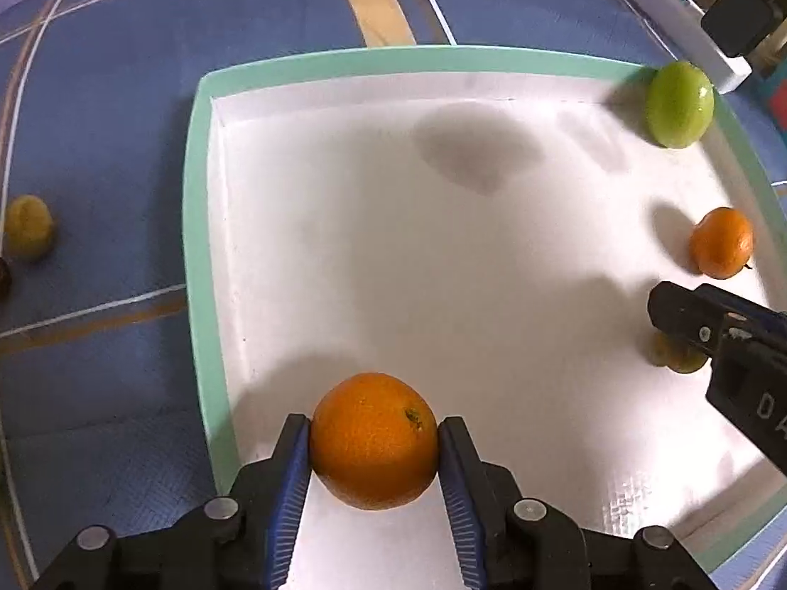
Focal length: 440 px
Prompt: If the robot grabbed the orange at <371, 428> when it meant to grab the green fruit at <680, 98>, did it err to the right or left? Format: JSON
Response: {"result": "left"}

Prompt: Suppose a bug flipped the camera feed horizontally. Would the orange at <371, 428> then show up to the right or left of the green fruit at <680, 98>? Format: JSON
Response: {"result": "right"}

